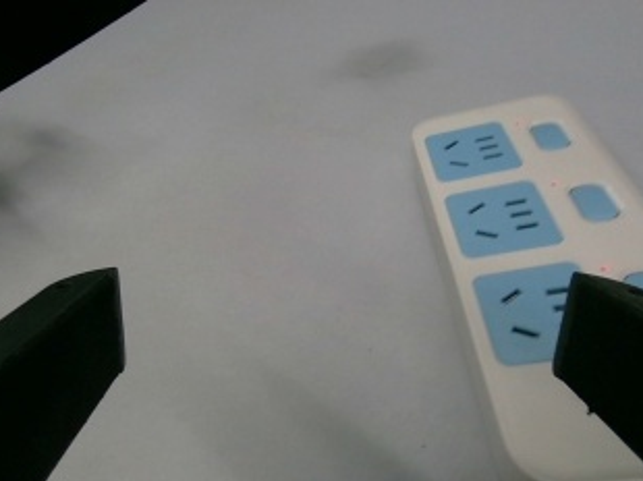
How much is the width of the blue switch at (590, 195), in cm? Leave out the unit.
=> 1.2
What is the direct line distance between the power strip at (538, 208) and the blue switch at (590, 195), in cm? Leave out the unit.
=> 1.8
